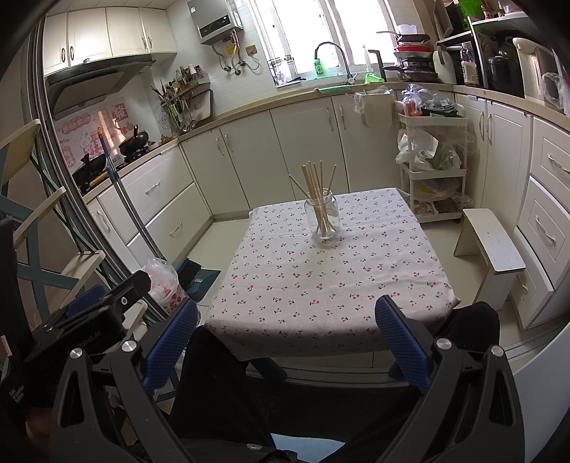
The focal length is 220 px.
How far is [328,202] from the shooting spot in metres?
0.517

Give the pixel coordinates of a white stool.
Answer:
[491, 242]

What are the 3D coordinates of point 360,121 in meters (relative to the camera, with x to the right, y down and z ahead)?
(0.415, -0.654, 1.054)

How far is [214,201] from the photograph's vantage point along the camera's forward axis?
169.0cm

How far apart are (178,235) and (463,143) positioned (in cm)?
185.2

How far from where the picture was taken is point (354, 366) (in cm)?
64.8

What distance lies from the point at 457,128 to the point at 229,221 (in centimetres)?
171.4

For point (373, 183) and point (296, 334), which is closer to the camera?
point (296, 334)

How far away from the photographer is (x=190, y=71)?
4.470 ft

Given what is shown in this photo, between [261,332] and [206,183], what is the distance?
57.74 inches

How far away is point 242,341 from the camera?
0.418m

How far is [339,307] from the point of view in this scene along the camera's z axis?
0.389m

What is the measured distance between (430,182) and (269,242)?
0.973m

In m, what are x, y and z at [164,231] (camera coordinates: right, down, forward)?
(-0.810, -0.046, 1.296)

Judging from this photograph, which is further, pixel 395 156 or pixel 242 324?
pixel 395 156

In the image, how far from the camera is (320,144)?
4.001 ft

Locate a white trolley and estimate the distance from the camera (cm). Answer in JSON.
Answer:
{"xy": [433, 150], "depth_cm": 78.7}

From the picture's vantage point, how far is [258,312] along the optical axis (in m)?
0.429

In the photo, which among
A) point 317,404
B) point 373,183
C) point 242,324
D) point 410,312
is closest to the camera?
point 410,312
